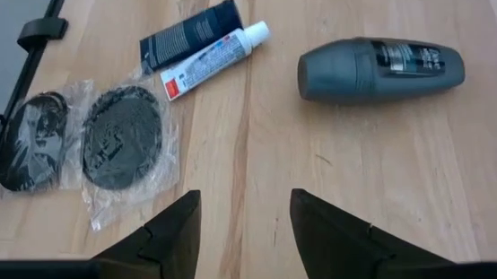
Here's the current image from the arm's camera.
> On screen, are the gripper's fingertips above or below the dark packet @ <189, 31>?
below
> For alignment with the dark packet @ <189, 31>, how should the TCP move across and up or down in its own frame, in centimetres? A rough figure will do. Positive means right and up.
(-4, 7)
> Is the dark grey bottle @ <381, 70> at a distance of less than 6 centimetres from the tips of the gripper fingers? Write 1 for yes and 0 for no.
0
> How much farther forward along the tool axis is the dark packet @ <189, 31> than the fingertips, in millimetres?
182
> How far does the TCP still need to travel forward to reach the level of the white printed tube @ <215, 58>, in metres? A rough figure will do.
0.16
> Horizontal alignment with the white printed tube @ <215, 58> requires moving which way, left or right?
left
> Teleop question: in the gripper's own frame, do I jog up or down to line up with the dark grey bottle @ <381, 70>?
up
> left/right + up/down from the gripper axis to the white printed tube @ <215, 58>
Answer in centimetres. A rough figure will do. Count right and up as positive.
(-1, 4)
